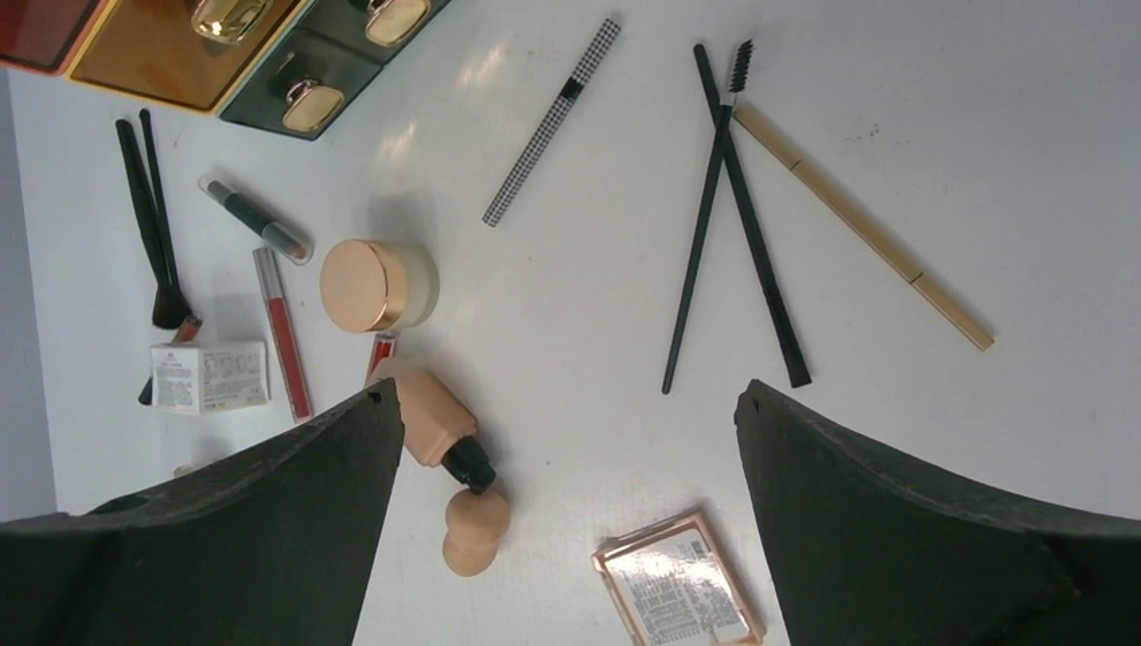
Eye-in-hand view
How wide is the white box where the fingers would close on it (inches)? -> 1.8
Before I pick it up, is the gold-lidded jar at pixel (378, 275) wider than 1.7 inches? True or false? -> true
Estimate how far the gold-lidded jar at pixel (378, 275) lies from the white box at pixel (211, 380) in the physical scene. (in inches) -> 6.9
What's the depth to the gold-lidded jar at pixel (378, 275) (inches)? -> 13.0
From the camera, how far is the black brush at pixel (743, 57) (inches)? -> 10.4
